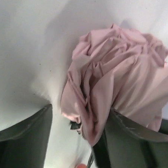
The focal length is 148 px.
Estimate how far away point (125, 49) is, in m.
0.138
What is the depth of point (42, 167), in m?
0.117
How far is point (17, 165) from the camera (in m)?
0.070
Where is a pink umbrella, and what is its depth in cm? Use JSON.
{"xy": [122, 73], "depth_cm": 13.4}
